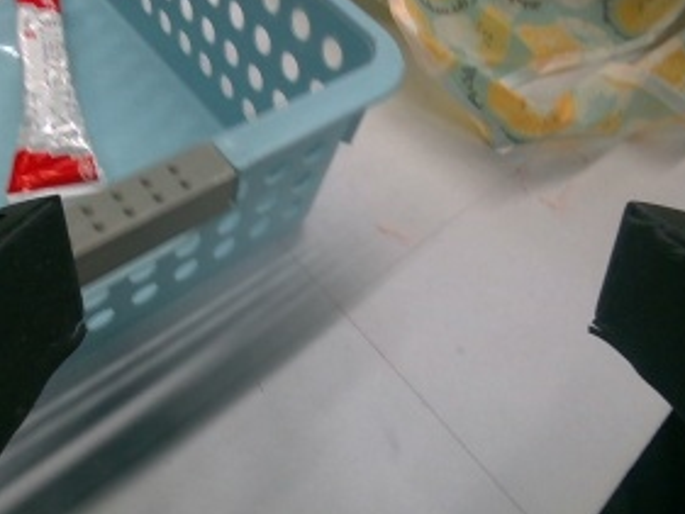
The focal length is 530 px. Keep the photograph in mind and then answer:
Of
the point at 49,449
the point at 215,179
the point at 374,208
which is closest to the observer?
the point at 215,179

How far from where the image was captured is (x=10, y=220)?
69mm

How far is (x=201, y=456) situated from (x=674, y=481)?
162 mm

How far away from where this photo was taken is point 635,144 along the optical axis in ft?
0.95

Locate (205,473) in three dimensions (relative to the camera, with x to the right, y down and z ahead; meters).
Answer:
(-0.042, 0.066, 0.157)

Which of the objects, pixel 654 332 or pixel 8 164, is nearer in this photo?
pixel 654 332

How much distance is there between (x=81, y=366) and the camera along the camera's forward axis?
0.16 m

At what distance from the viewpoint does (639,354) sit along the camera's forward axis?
0.08 m

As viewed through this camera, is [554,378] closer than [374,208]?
Yes

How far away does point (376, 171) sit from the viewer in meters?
0.24

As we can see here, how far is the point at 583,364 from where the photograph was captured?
21.1 centimetres

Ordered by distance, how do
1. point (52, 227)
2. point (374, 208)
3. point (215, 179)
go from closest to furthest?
point (52, 227), point (215, 179), point (374, 208)

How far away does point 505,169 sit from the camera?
25.7 centimetres

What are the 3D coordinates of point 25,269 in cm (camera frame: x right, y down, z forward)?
(-4.3, 0.2, 6.8)

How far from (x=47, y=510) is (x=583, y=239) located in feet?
0.76

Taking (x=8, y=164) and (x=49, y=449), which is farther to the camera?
(x=8, y=164)

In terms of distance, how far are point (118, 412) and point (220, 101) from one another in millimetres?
128

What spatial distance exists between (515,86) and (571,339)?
143 millimetres

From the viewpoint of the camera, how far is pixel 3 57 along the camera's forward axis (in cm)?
21.4

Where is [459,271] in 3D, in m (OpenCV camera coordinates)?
(0.047, 0.006, 0.219)

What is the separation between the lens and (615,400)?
0.21 meters

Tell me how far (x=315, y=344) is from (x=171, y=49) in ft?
0.47

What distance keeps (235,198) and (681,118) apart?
0.26 metres
